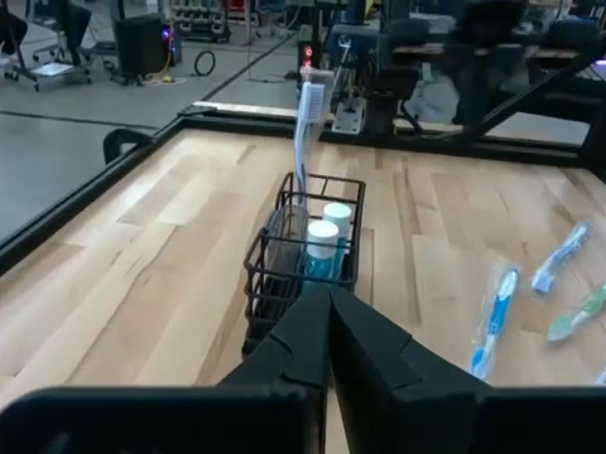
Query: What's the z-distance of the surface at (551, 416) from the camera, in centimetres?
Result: Roughly 3.6 cm from the viewpoint.
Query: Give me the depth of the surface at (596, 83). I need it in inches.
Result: The depth is 25.4 in.
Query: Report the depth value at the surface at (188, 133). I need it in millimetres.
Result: The depth is 721 mm.
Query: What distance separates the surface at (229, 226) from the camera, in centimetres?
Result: Around 48.3 cm.
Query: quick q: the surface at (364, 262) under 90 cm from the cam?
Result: Yes
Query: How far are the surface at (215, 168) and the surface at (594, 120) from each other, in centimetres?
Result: Best guess: 61.1 cm.
